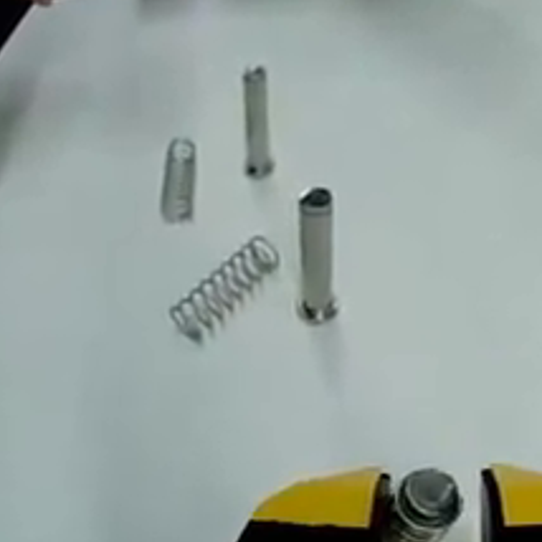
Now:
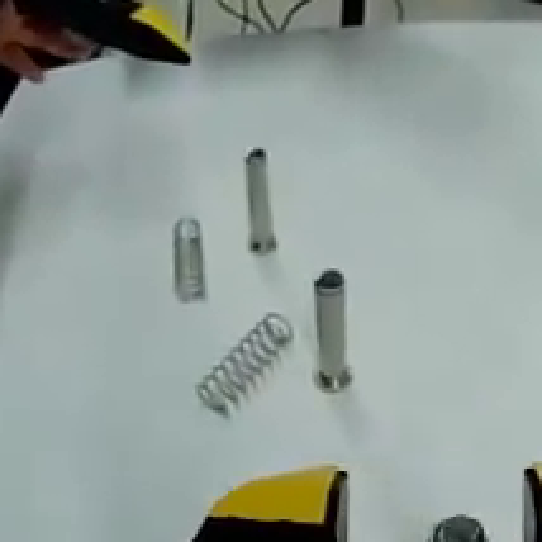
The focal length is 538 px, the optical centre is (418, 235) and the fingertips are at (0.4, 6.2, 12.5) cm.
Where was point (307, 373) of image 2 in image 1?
[290, 302]
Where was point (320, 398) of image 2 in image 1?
[301, 330]
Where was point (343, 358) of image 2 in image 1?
[328, 287]
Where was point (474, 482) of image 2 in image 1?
[456, 432]
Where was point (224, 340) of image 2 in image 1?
[205, 263]
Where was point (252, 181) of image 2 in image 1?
[251, 101]
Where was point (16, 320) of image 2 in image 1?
[3, 233]
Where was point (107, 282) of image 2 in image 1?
[95, 200]
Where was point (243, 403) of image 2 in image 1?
[218, 330]
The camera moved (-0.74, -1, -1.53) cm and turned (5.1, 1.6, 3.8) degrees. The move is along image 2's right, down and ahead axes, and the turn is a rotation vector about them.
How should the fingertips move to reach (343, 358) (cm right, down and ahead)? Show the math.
In image 1: (328, 287)
Lens distortion: small
With the camera's turn undone = (328, 287) rotated by (-5.1, -1.6, -3.8) degrees = (317, 343)
Shift in x = 317 - 343 = -26 px
Pixels from centre = 317 - 418 = -101 px
Depth = (focal length * move right - pixels from centre * move ahead) / shift = (538 * (-0.74) - (-101) * (-1.53)) / (-26) = (-398.12 - 154.53) / (-26) = -552.65 / (-26) = 21.3 cm
Right of the camera = (x - centre x) * depth / focal length = (343 - 418) * 21.3 / 538 = -3.0 cm
Down from the camera = (y - centre y) * depth / focal length = (358 - 235) * 21.3 / 538 = 4.9 cm
From the fingertips = (right, down, depth) - fingertips = (-3.0, 4.9, 21.3) - (0.4, 6.2, 12.5) = (-3.4, -1.3, 8.8) cm
Between the fingers? no
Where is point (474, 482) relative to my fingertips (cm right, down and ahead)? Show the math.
In image 1: (456, 432)
Lens distortion: too large to triangulate
Estimated depth ≈ 19.1 cm
Right of the camera ≈ 2.2 cm
Down from the camera ≈ 9.5 cm
From the fingertips = (right, down, depth) - fingertips = (2.2, 9.5, 19.1) - (0.4, 6.2, 12.5) = (1.8, 3.3, 6.6) cm
Between the fingers? no
